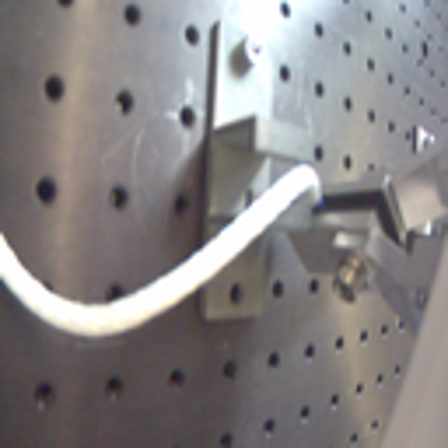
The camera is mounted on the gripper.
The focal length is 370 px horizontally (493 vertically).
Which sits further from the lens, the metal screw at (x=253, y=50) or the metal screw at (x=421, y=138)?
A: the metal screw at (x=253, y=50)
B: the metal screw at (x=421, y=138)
B

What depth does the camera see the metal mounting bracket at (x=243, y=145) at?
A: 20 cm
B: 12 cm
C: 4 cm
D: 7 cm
B

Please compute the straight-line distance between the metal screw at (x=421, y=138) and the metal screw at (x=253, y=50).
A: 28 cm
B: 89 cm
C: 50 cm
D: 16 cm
D

